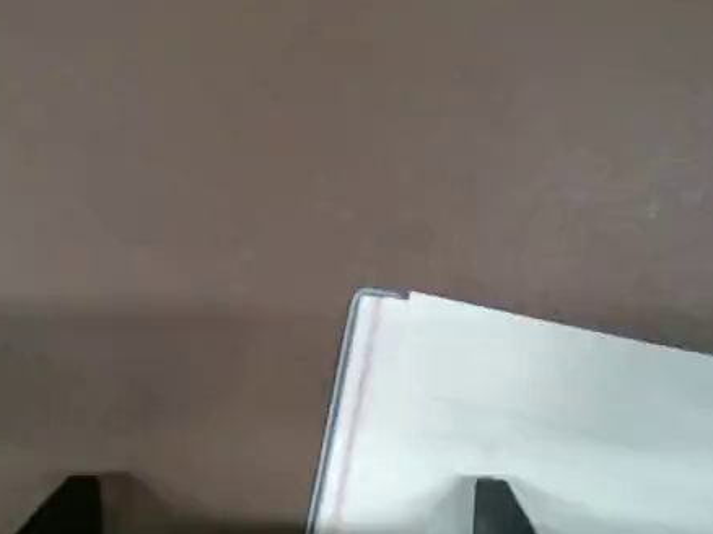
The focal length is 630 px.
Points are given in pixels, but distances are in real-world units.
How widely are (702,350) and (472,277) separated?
2.25 inches

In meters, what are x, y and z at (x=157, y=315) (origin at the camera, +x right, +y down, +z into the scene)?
(-0.048, 0.012, 0.149)

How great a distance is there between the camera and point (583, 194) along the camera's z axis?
15.3 centimetres

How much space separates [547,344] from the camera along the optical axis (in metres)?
0.143

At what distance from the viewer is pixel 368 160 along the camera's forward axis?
0.152 meters

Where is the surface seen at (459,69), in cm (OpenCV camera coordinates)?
(2.4, -4.7, 15.3)

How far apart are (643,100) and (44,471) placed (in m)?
0.169

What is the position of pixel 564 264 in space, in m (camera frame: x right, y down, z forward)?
(0.049, 0.000, 0.152)

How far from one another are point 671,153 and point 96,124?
0.452ft

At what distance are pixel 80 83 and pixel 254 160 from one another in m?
0.047

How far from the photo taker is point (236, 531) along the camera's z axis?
0.147 meters

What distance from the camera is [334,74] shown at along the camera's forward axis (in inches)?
6.00

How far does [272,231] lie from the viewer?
15.0 centimetres

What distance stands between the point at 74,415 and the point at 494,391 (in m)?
0.099

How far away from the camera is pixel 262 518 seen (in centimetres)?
14.8

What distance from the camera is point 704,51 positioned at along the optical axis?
155 millimetres

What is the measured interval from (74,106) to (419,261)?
0.300 ft

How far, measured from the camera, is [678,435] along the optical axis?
14.2 centimetres
